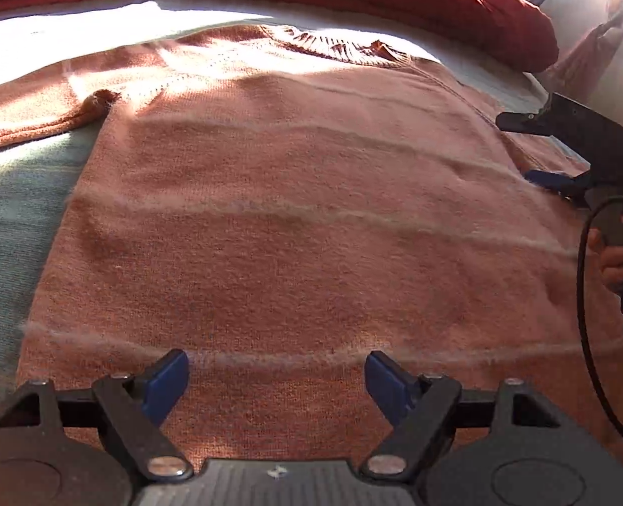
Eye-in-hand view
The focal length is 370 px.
Q: Compare the depth of pixel (565, 302) and pixel (455, 376); which is closer to the camera?
[A] pixel (565, 302)
[B] pixel (455, 376)
A: [B]
Q: From where this photo was taken, how far away is pixel (159, 259)?
[A] 7.2 inches
[B] 17.1 inches
[C] 4.6 inches
[D] 11.0 inches
A: [A]
Q: Which has more distance from the camera: pixel (377, 276) or pixel (69, 470)?
[A] pixel (377, 276)
[B] pixel (69, 470)
A: [A]
